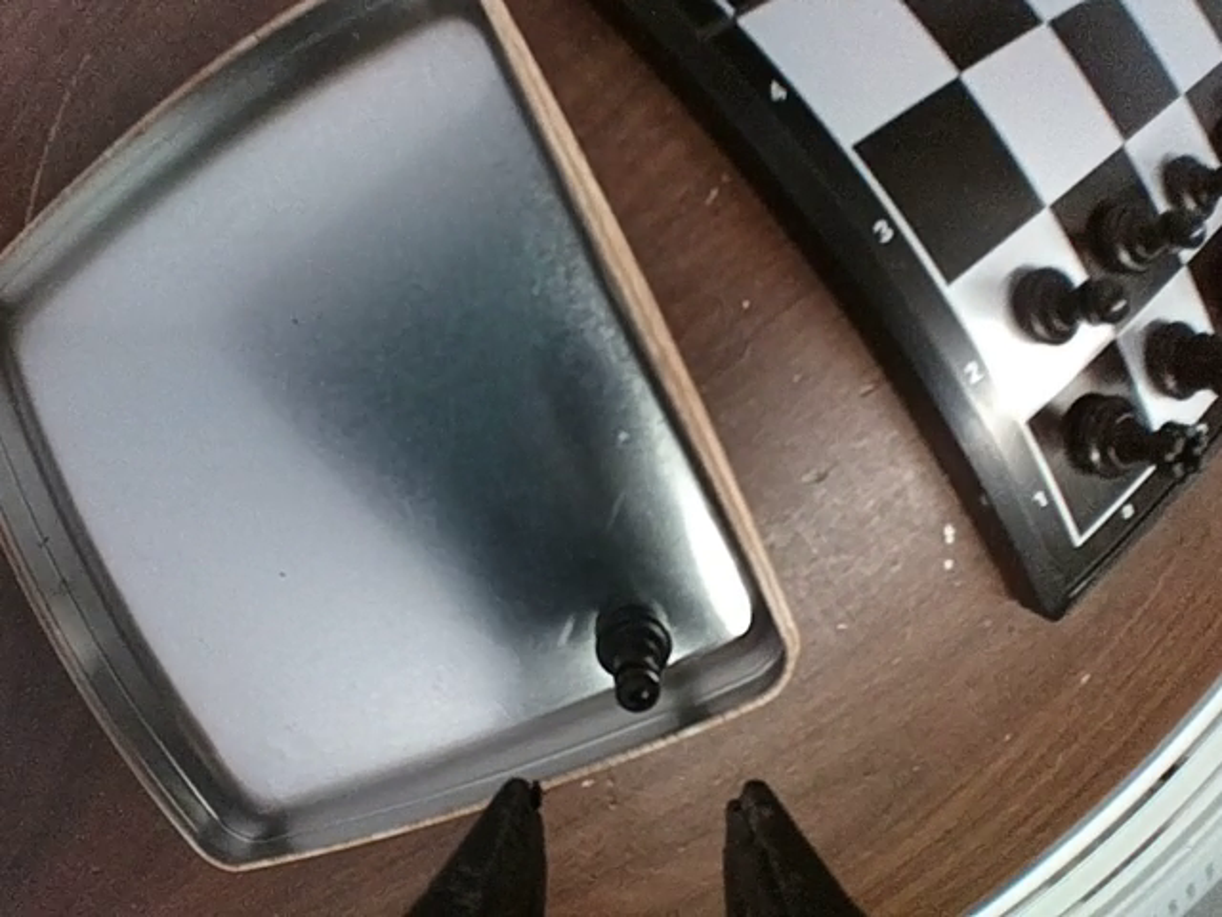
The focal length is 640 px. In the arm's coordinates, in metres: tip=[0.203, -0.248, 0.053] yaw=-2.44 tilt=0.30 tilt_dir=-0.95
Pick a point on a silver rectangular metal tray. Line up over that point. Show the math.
Silver rectangular metal tray: pixel (354, 425)
Spot straight below the gripper: (631, 721)
Offset right in the picture ≈ -0.057 m
Offset up in the picture ≈ 0.058 m
Picture right, in the arm's axes = (cos(yaw), sin(yaw)) = (cos(-2.44), sin(-2.44)) = (-0.764, -0.645)
Picture up, in the arm's axes = (-sin(yaw), cos(yaw)) = (0.645, -0.764)
Move = offset right × picture right + offset up × picture up = -0.057 × (-0.764, -0.645) + 0.058 × (0.645, -0.764) = (0.081, -0.008) m
Goal = tip + move = (0.203, -0.248) + (0.081, -0.008) = (0.284, -0.256) m
Distance to move = √(0.081² + (-0.008)²) = 0.081 m
Lined up before moving (within 0.02 m)? 0.081 ≥ 0.02, so no
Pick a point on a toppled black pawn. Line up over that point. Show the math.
Toppled black pawn: pixel (1051, 306)
Spot straight below the gripper: (631, 721)
Offset right in the picture ≈ 0.077 m
Offset up in the picture ≈ 0.083 m
Picture right, in the arm's axes = (cos(yaw), sin(yaw)) = (cos(-2.44), sin(-2.44)) = (-0.764, -0.645)
Picture up, in the arm's axes = (-sin(yaw), cos(yaw)) = (0.645, -0.764)
Move = offset right × picture right + offset up × picture up = 0.077 × (-0.764, -0.645) + 0.083 × (0.645, -0.764) = (-0.005, -0.113) m
Goal = tip + move = (0.203, -0.248) + (-0.005, -0.113) = (0.198, -0.361) m
Distance to move = √((-0.005)² + (-0.113)²) = 0.113 m
Lined up before moving (within 0.02 m)? 0.113 ≥ 0.02, so no
